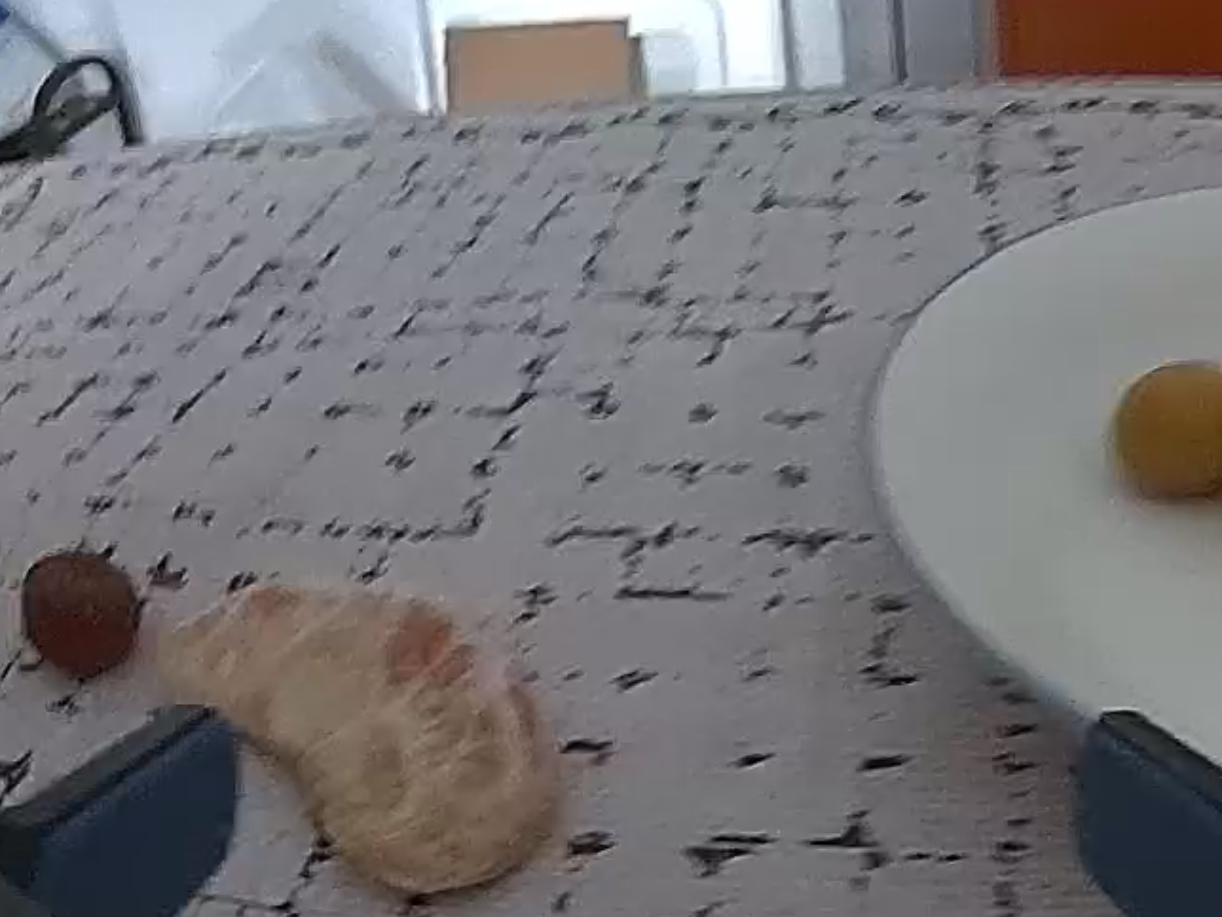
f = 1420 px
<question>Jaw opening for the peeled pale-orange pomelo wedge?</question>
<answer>4.0cm</answer>
